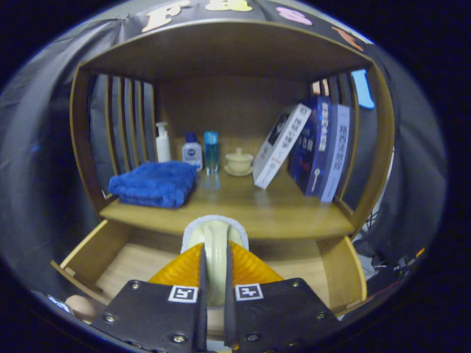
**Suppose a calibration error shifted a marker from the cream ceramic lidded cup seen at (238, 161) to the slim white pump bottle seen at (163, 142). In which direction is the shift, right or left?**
left

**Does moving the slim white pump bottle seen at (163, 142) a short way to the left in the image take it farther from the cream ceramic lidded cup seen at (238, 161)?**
yes

